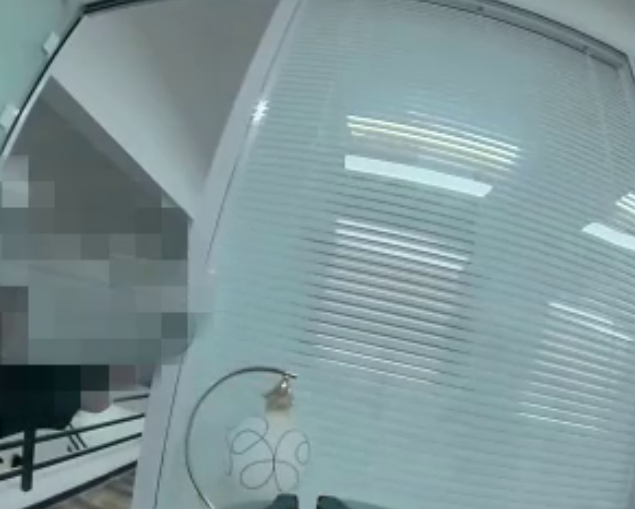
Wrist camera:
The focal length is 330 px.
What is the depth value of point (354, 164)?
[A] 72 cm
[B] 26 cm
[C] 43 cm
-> [A]
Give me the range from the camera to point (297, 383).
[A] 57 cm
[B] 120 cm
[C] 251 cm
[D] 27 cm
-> [A]
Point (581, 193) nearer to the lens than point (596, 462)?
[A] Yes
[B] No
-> [B]
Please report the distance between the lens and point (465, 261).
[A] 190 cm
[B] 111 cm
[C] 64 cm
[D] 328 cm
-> [C]
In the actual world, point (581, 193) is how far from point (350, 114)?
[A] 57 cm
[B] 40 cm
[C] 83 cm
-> [A]
